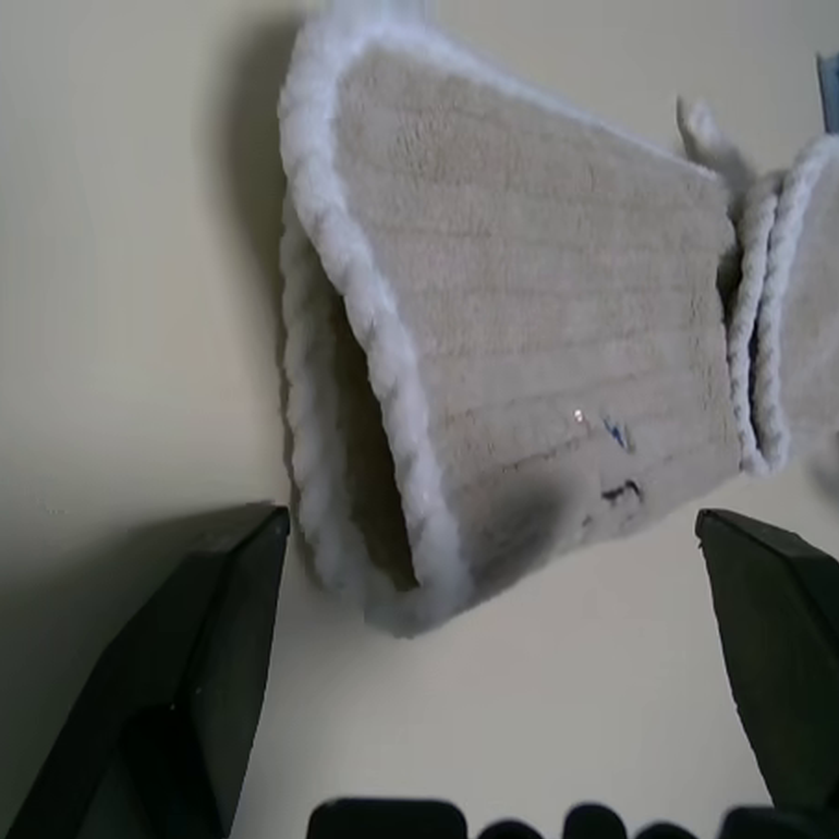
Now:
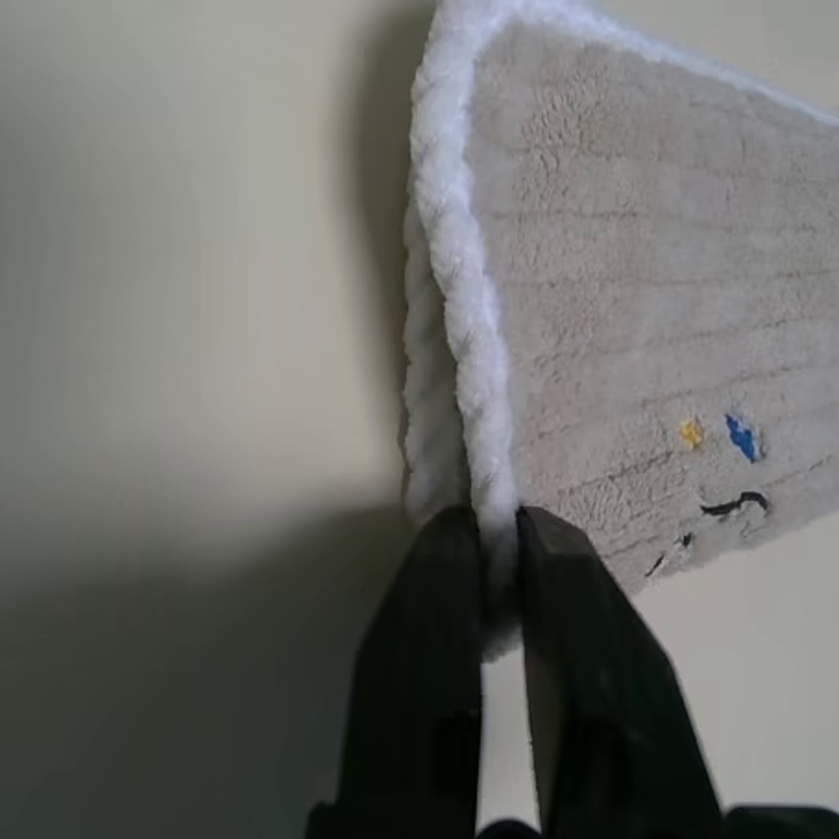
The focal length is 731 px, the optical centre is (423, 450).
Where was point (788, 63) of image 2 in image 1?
[625, 100]
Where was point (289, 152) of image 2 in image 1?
[135, 167]
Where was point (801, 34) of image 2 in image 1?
[635, 74]
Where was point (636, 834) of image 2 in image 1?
on the gripper
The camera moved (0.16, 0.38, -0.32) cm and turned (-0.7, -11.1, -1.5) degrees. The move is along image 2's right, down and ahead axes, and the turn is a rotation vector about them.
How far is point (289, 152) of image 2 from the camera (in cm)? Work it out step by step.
Match in image 1: (135, 167)
Lens distortion: small
Corrected for the turn = (135, 167) rotated by (0.7, 11.1, 1.5) degrees = (295, 167)
Parallax in y = 167 - 152 = 15 px
Pixels from centre = 167 - 450 = -283 px
Depth = (focal length * move down - pixels from centre * move ahead) / parallax = (731 * 0.38 - (-283) * (-0.32)) / 15 = (277.78 - 90.56) / 15 = 187.22 / 15 = 12.5 cm
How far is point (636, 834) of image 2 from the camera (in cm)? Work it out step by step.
Match in image 1: it moves with the camera, so can't triangulate
Estimated depth ≈ 6.1 cm
